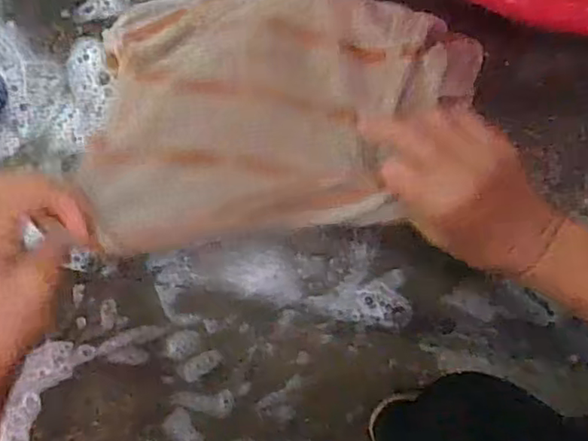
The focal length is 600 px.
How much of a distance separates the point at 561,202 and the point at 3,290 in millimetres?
418

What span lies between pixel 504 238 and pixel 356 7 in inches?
8.58

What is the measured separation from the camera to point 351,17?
472 mm

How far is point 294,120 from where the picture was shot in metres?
0.45

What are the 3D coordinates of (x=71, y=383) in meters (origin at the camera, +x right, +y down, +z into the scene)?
(-0.245, 0.180, 0.670)

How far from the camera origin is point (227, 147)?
1.419 ft

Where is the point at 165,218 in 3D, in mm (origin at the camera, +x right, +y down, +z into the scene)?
(-85, -1, 399)

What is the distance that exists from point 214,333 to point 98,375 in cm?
13.9

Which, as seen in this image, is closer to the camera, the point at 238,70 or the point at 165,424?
the point at 238,70

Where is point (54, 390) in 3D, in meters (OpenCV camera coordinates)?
(-0.266, 0.189, 0.674)

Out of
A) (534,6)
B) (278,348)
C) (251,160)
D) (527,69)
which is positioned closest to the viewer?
(534,6)

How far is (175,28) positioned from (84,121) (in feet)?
0.37

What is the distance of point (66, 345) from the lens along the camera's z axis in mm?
664

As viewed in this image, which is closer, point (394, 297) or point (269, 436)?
point (394, 297)

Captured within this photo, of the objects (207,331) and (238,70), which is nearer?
(238,70)

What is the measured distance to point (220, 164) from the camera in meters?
0.43

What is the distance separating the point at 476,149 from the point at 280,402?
39.1cm

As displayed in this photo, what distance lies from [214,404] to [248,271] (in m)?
0.22

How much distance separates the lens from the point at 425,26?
0.46m

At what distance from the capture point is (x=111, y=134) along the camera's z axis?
0.42 m

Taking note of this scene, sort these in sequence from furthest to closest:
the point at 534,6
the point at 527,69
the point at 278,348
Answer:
1. the point at 278,348
2. the point at 527,69
3. the point at 534,6

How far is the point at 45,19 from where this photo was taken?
1.658 feet

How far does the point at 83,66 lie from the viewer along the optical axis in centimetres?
50.6
